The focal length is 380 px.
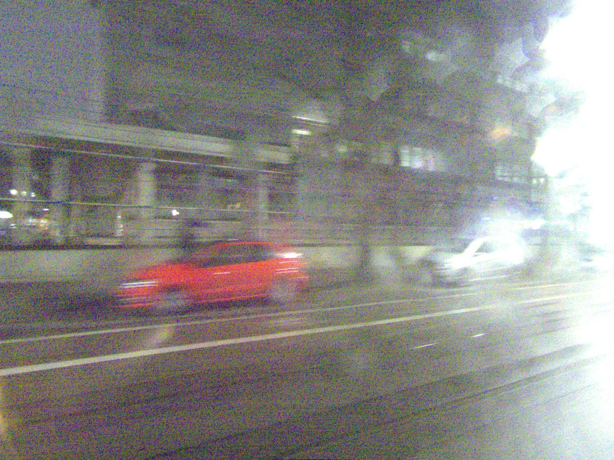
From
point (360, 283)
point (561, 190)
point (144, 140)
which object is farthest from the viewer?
point (561, 190)

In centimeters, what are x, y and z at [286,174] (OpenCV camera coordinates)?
(-127, -340, 2425)

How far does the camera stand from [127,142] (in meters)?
17.1

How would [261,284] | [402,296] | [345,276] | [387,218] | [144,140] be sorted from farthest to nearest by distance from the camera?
[387,218] > [144,140] > [345,276] > [402,296] > [261,284]

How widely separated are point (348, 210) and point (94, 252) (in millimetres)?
18313

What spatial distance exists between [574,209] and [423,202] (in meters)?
20.7

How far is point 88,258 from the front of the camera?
10977mm

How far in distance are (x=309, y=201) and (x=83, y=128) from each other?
12.2 metres

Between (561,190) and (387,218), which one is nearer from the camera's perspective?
(387,218)

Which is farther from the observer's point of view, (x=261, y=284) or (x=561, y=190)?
(x=561, y=190)

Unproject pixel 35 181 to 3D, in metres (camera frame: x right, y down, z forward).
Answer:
(-19.78, -3.37, 28.03)

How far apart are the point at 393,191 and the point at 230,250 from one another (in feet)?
73.9

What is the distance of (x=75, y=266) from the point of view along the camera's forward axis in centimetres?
1079

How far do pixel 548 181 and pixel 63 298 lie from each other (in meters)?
17.5

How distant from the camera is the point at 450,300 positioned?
883cm

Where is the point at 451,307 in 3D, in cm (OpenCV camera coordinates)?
(303, 156, 781)

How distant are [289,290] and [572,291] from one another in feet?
25.3

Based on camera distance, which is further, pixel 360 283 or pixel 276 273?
pixel 360 283

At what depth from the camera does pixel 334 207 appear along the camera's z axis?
26.3 m

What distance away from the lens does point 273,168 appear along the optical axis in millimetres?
19467

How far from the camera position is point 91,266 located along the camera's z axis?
11013mm

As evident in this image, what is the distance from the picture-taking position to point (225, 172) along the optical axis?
22.5 meters

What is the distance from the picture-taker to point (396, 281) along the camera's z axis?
36.6ft
